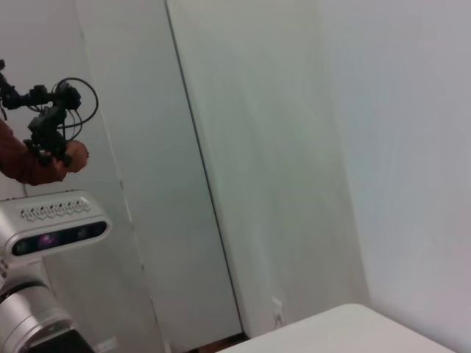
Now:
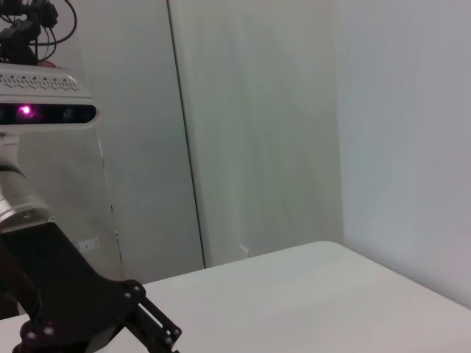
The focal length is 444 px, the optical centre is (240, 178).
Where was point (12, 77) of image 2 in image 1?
[32, 211]
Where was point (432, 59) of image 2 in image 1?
[422, 129]
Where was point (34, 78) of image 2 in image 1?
[51, 207]
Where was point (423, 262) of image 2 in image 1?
[445, 322]
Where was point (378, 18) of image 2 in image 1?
[368, 91]
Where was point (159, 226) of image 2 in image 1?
[192, 284]
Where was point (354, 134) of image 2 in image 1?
[362, 197]
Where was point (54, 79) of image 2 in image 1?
[69, 203]
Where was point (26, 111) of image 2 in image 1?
[46, 238]
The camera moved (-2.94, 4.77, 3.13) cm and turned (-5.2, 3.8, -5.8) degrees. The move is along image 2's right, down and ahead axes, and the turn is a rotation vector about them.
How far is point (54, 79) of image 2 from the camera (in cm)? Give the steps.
In image 1: (69, 203)
Lens distortion: small
Corrected for the turn = (69, 203) rotated by (5.2, -3.8, 5.8) degrees = (34, 143)
Parallax in y = 143 - 79 = 64 px
Pixels from centre = 143 - 178 = -35 px
Depth = (focal length × move down - pixels from centre × move ahead) / parallax = (444 × 4.77 - (-35) × 3.13) / 64 = (2117.88 - (-109.55)) / 64 = 2227.43 / 64 = 34.8 cm
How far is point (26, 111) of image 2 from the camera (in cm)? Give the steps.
In image 1: (46, 238)
Lens distortion: small
Corrected for the turn = (46, 238) rotated by (5.2, -3.8, 5.8) degrees = (8, 177)
Parallax in y = 177 - 111 = 66 px
Pixels from centre = 177 - 178 = -1 px
Depth = (focal length × move down - pixels from centre × move ahead) / parallax = (444 × 4.77 - (-1) × 3.13) / 66 = (2117.88 - (-3.13)) / 66 = 2121.01 / 66 = 32.1 cm
